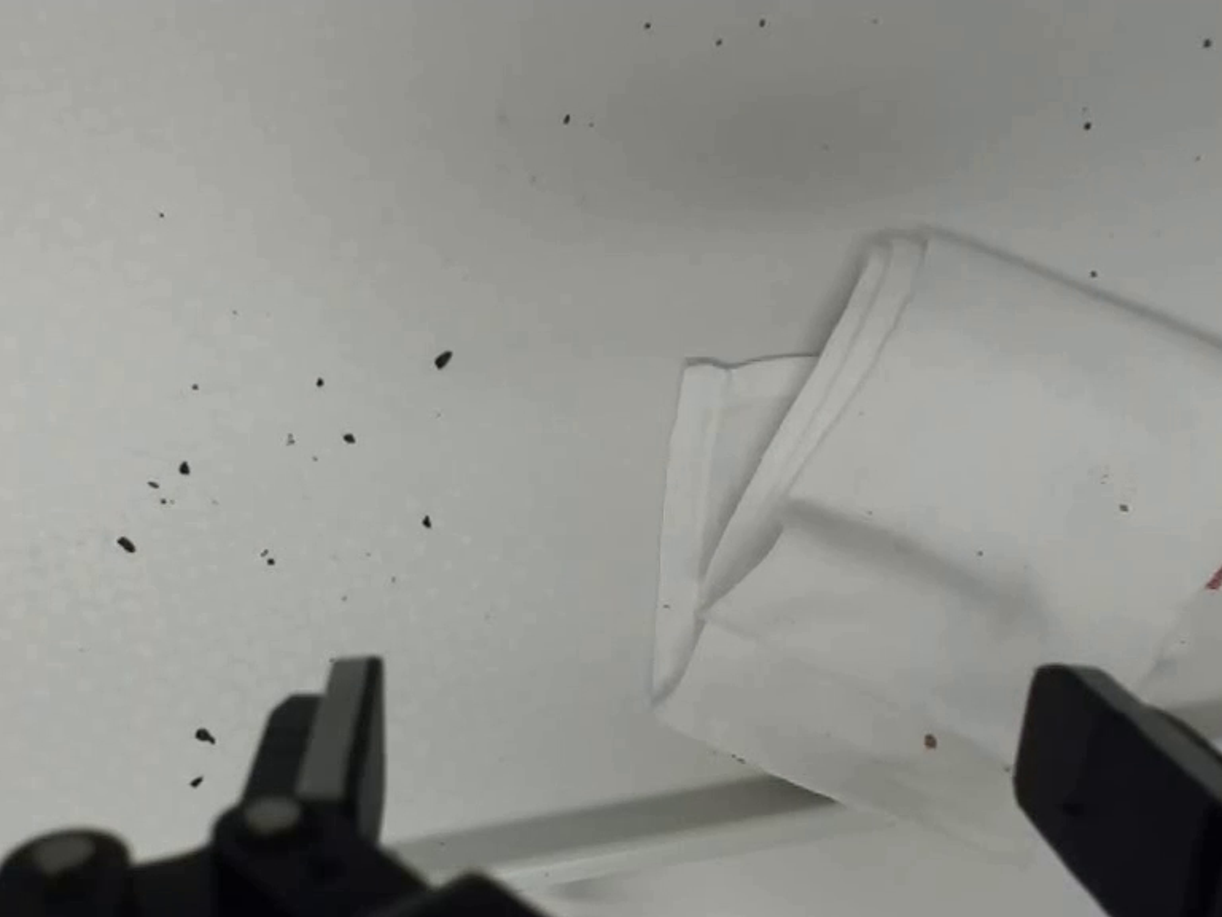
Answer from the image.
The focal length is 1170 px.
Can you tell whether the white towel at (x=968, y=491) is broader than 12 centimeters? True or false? True.
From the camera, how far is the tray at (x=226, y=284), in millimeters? ~398 millimeters.
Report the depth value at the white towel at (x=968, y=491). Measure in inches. ~15.6 inches.
